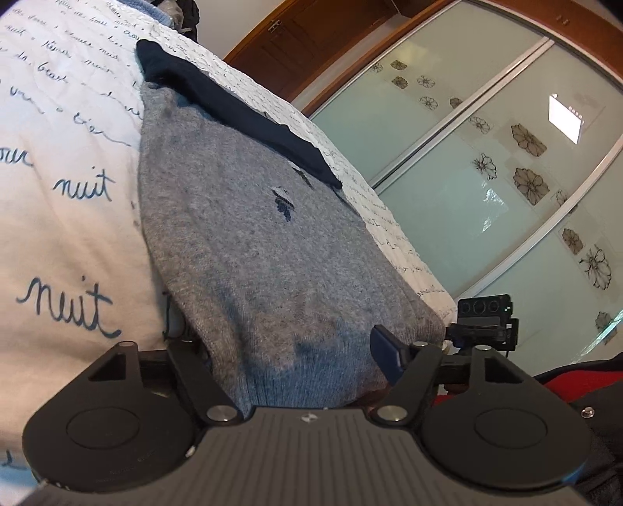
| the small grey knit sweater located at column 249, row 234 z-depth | 20.0 cm |
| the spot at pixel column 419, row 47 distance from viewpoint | 139.2 cm |
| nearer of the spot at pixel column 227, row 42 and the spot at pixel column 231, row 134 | The spot at pixel column 231, row 134 |
